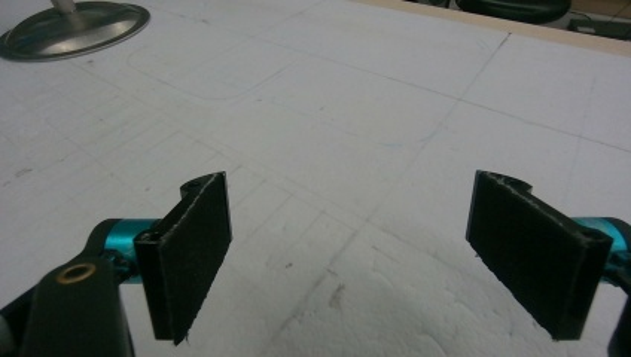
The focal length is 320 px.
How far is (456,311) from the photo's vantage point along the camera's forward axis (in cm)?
12.5

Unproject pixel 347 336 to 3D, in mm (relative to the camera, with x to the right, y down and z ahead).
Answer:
(12, 59, 120)

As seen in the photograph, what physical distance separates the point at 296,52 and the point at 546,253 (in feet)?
0.838

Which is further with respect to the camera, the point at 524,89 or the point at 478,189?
the point at 524,89

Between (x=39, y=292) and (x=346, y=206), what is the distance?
0.413ft

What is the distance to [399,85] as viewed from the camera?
0.780 ft

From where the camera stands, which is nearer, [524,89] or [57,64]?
[524,89]

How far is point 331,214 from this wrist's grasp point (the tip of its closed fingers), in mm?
49

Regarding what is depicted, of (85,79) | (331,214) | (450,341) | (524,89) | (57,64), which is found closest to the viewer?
(450,341)

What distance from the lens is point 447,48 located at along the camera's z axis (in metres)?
0.276

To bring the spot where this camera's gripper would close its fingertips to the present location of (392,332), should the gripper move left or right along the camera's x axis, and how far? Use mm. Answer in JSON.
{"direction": "right", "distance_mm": 20}

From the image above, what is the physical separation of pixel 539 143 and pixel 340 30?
0.204 meters

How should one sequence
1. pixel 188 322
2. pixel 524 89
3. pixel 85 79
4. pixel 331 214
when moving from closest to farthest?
pixel 188 322 → pixel 331 214 → pixel 524 89 → pixel 85 79

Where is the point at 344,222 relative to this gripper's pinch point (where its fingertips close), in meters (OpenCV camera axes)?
(0.005, 0.015, 0.044)

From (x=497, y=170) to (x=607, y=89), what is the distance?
126mm

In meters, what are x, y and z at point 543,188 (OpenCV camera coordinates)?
(0.118, 0.005, 0.165)

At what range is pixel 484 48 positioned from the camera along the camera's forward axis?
0.895ft

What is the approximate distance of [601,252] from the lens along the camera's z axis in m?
0.062

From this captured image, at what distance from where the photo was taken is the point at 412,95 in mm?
228

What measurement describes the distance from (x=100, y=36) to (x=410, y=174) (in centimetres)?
32.8

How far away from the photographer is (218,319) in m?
0.127

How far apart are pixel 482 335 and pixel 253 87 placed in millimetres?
211

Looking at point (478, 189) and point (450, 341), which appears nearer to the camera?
point (478, 189)

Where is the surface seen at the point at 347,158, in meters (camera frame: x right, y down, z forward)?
(0.019, -0.011, 0.187)

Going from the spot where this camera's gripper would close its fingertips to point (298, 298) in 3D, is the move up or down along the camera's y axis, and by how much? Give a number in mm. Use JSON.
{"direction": "down", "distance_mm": 42}

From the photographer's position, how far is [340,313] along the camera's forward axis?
0.126 metres

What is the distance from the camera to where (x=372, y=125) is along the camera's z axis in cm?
20.7
